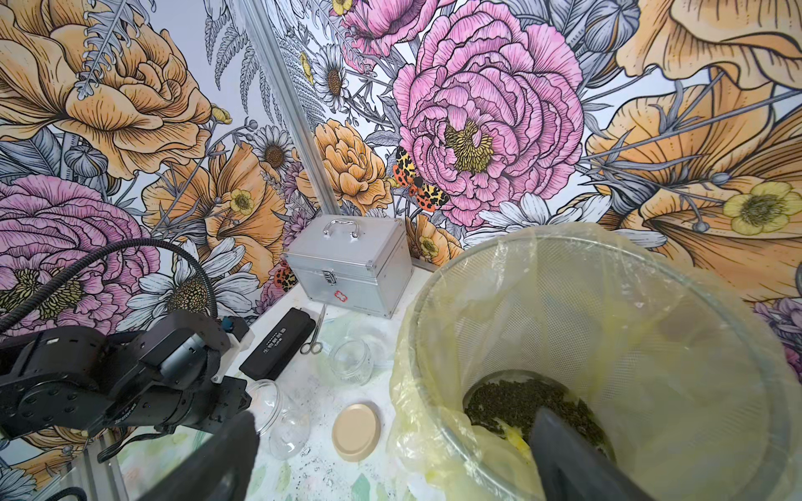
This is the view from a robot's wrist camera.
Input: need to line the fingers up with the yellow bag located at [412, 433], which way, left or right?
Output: Right
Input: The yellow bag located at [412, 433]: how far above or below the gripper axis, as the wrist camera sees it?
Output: Down by 11.9 centimetres
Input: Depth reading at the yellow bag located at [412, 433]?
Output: Approx. 21.6 centimetres
